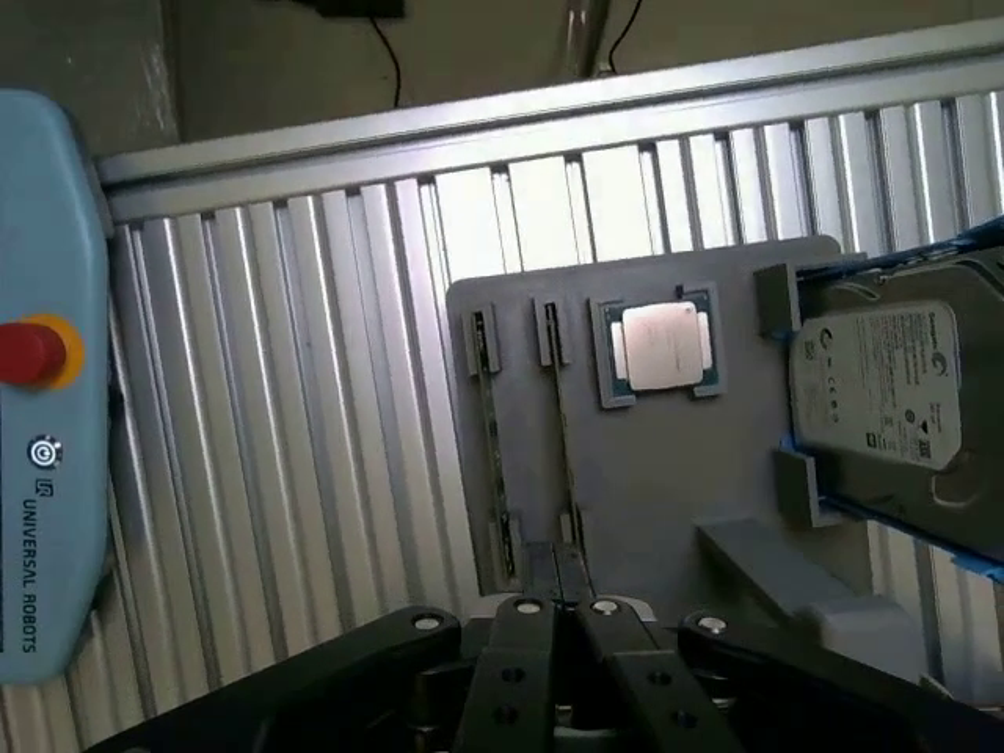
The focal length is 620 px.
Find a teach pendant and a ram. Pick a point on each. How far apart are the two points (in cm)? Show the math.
Teach pendant: at (46, 392), depth ≈ 29.7 cm
Ram: at (562, 422), depth ≈ 32.2 cm
Gap across the image ≈ 25.3 cm
Depth gap = 32.2 − 29.7 = 2.5 cm
Distance = √(gap across the image² + depth gap²) = √(25.3² + 2.5²) = 25.4 cm
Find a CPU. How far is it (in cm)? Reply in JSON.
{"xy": [658, 345], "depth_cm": 30.9}
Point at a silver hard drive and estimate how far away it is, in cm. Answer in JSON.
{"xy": [880, 386], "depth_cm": 24.0}
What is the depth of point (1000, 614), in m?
0.334
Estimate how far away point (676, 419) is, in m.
0.323
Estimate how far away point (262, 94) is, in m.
1.145
